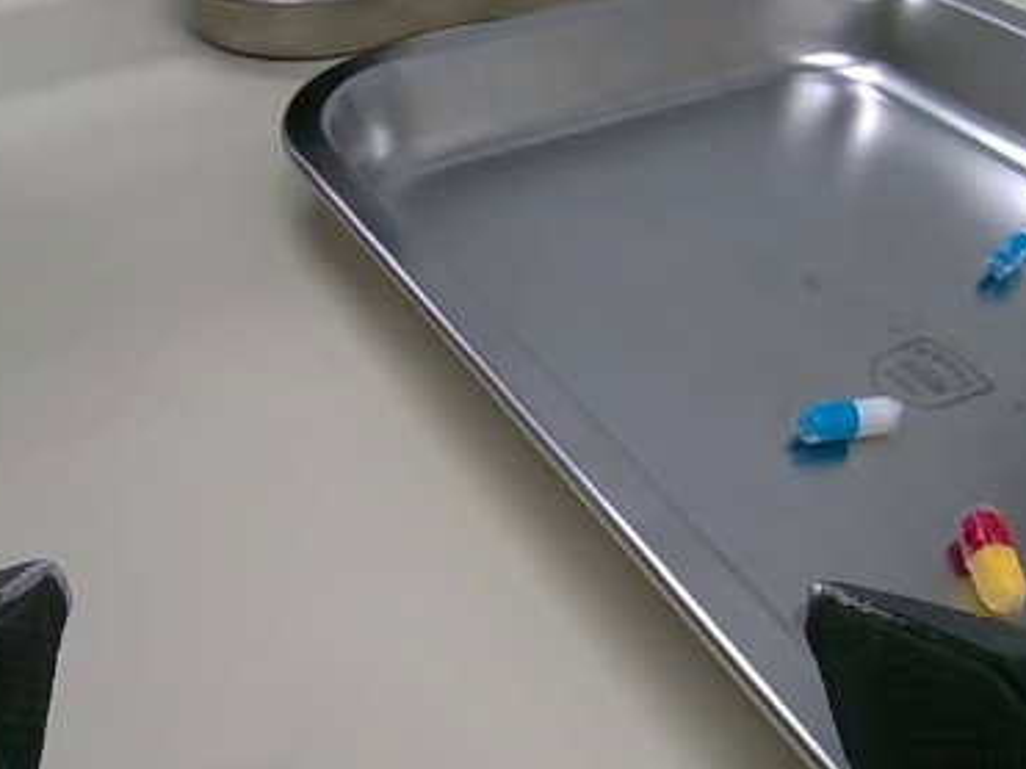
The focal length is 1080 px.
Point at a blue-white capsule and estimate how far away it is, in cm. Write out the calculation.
Location: (844, 419)
Opposite edges: (794, 427), (901, 414)
Apparent size = √((901 - 794)² + (427 - 414)²) = 108 px
Actual size ≈ 2.2 cm
Depth = focal length × actual size / apparent size = 1080 × 2.2 / 108 = 22.0 cm
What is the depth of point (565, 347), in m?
0.240
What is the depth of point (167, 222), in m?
0.284
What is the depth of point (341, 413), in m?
0.227
